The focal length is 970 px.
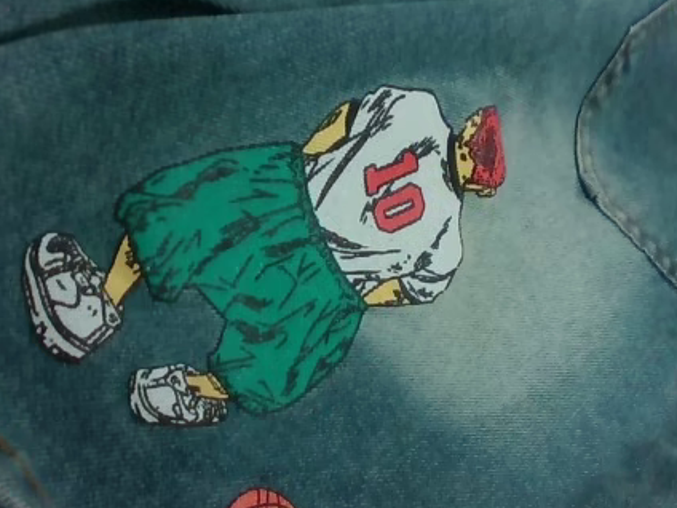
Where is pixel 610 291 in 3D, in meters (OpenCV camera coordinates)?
(0.088, 0.012, 0.324)

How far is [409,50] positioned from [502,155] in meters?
0.059

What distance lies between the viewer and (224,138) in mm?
219

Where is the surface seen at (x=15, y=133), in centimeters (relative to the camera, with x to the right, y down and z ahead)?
(-5.9, -2.2, 17.7)

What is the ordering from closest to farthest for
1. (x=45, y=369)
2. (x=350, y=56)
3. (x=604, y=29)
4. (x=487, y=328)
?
(x=45, y=369), (x=350, y=56), (x=487, y=328), (x=604, y=29)

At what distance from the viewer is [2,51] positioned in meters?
0.174

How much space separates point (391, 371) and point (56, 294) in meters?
0.092

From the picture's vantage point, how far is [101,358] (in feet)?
0.617

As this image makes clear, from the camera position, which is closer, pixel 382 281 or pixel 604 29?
pixel 382 281

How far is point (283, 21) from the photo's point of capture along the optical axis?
224 mm

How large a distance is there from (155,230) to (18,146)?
0.036m

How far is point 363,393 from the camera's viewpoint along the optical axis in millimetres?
234

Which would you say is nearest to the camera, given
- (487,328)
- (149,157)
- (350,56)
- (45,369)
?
(45,369)

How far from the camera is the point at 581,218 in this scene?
1.076 feet

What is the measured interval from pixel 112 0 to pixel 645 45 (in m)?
0.232

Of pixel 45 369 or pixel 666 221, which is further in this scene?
pixel 666 221

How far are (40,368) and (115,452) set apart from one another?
22 mm

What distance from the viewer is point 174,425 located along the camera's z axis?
194 millimetres

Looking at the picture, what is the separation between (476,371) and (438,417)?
2.3cm

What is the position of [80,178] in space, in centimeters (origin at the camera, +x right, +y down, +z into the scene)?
(-5.1, -1.5, 19.1)

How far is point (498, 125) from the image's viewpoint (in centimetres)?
30.2

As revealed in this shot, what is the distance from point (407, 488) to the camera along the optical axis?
23.2 centimetres

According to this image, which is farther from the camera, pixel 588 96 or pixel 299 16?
pixel 588 96
